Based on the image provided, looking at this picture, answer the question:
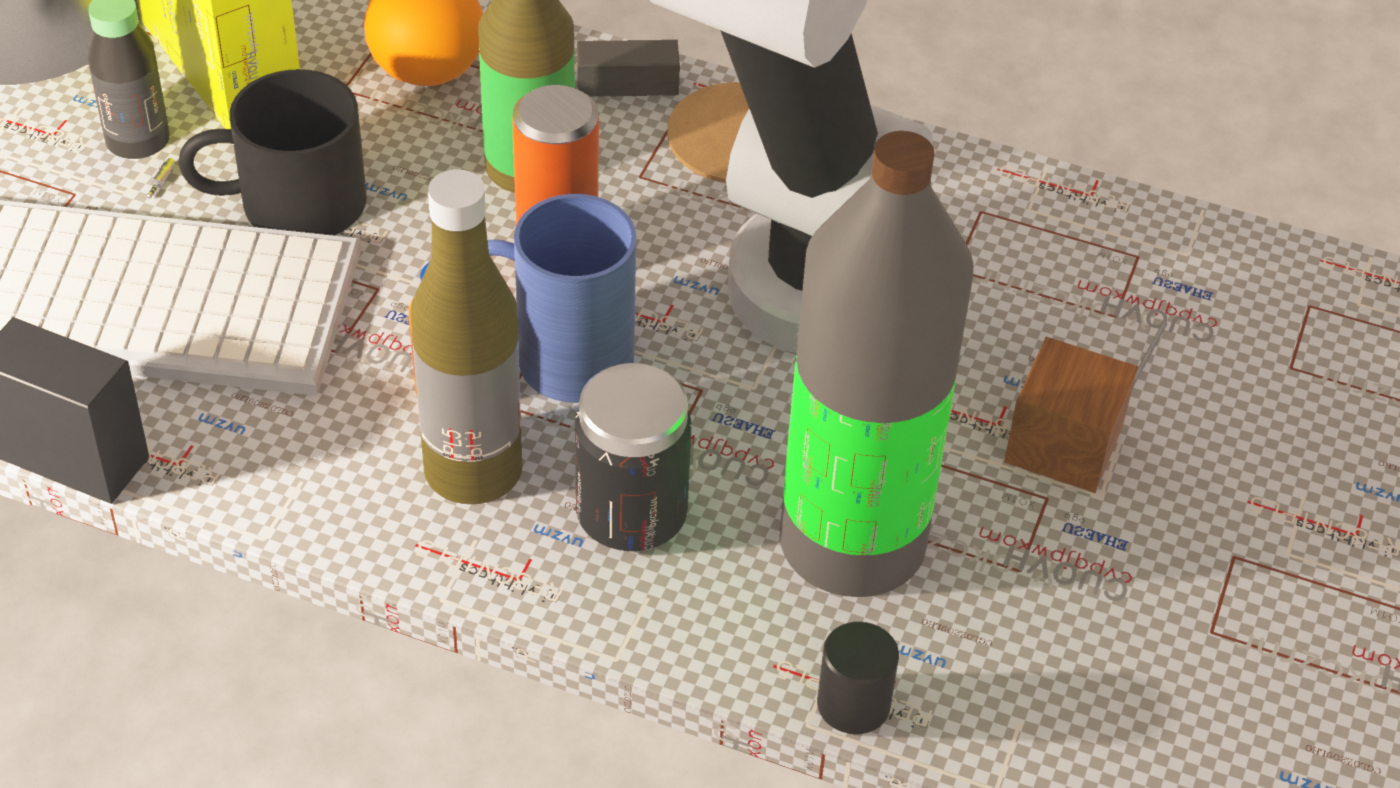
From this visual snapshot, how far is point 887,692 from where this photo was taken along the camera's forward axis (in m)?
1.289

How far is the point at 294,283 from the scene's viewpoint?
4.930 feet

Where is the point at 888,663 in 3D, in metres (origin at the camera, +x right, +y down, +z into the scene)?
(0.102, 0.147, 1.279)

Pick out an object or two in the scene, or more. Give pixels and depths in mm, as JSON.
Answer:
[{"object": "bottle", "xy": [126, 81], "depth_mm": 1549}]

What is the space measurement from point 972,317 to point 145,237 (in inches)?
21.22

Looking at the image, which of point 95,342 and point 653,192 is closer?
point 95,342

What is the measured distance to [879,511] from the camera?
51.73 inches

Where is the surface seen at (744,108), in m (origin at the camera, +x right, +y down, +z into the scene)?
(0.031, -0.200, 1.648)

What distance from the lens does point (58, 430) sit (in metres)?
1.365

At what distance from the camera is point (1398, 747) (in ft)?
4.317

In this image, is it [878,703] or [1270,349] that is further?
[1270,349]

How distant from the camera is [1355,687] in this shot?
1.342m

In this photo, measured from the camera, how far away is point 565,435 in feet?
4.750

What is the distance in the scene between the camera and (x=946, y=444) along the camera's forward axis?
1453 millimetres

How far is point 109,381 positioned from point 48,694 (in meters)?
0.954

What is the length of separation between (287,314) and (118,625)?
884 millimetres

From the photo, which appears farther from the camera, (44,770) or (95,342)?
(44,770)

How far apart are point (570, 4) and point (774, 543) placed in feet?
5.368
